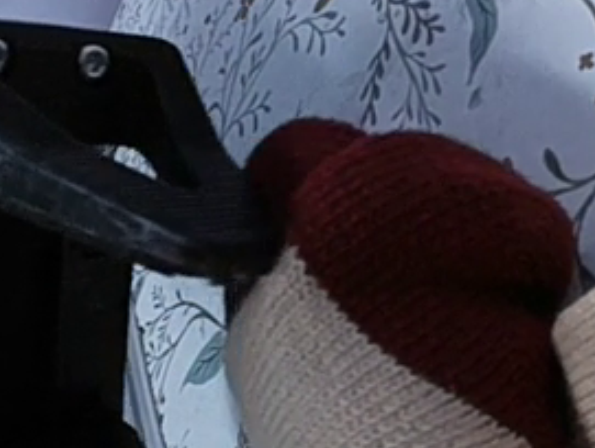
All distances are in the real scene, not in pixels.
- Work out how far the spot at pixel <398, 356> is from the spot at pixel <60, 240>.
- 9.8 cm.
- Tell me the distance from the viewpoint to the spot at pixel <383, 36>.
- 19.8 cm.
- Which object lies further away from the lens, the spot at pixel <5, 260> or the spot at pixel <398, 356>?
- The spot at pixel <5, 260>.
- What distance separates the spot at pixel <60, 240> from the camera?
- 16.0 cm.
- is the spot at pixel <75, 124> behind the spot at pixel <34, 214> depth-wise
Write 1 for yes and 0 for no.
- 1
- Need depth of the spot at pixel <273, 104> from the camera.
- 25.1 cm.
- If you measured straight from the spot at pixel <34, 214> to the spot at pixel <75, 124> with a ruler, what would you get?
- 4.0 cm.
